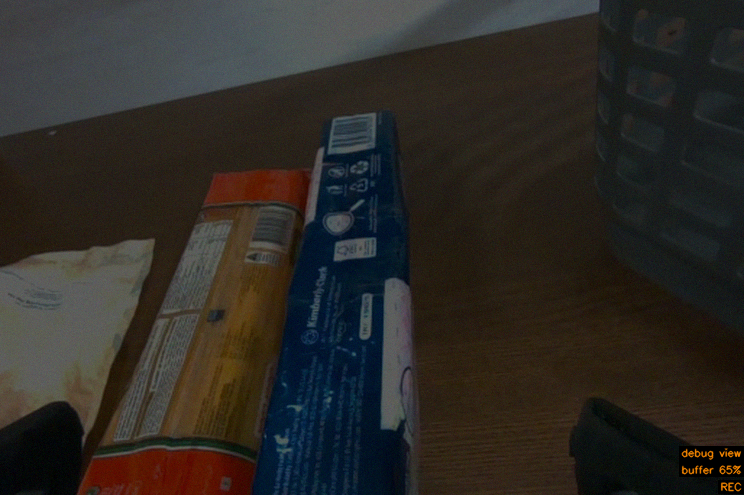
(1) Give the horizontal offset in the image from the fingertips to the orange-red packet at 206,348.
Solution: 7.7 cm left
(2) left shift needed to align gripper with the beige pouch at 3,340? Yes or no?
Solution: yes
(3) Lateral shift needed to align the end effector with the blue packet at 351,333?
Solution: 0.3 cm right
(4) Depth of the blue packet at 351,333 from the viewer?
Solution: approximately 19.9 cm
